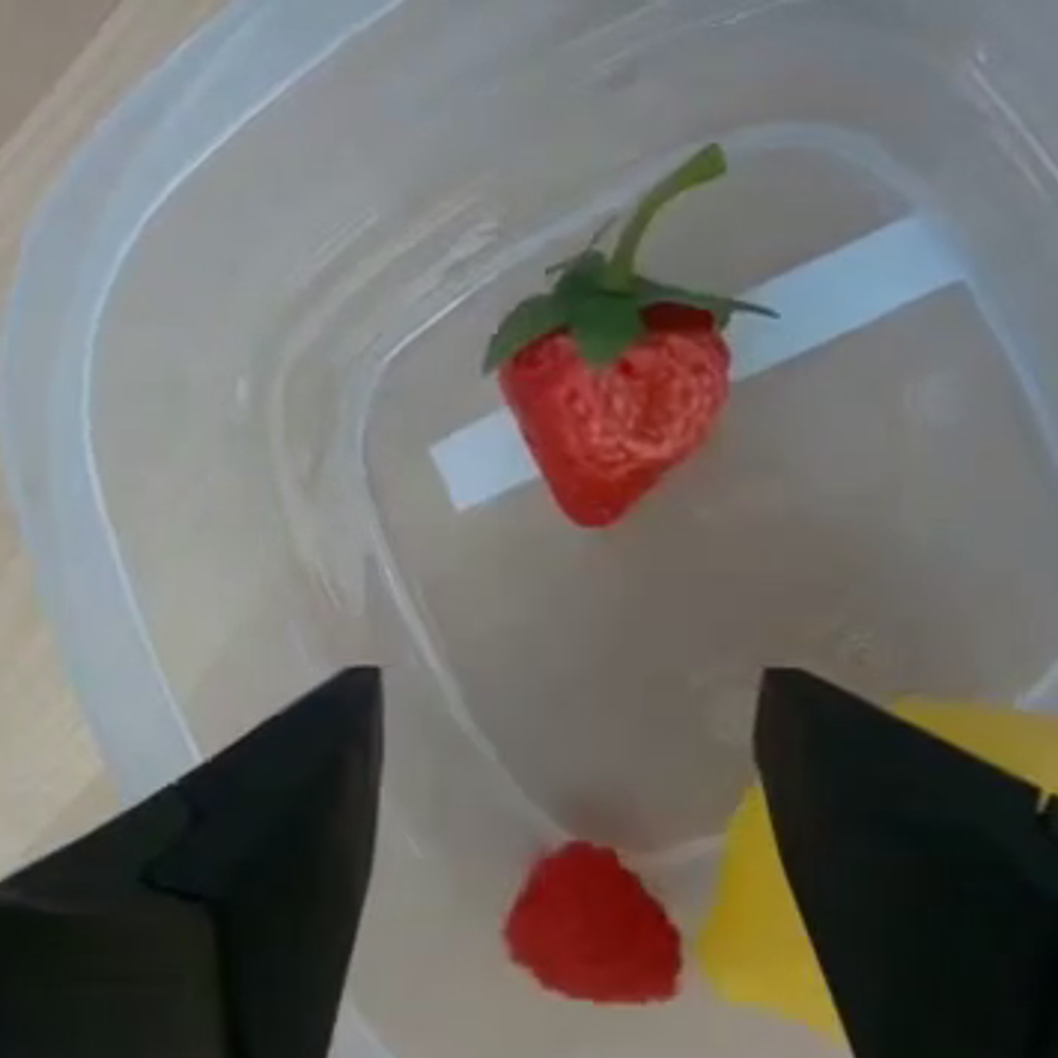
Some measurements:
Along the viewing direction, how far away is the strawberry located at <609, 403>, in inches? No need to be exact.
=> 5 in
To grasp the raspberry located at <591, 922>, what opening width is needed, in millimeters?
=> 29 mm
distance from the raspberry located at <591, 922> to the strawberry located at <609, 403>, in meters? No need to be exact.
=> 0.09 m
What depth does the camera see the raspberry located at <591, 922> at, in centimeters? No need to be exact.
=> 16 cm
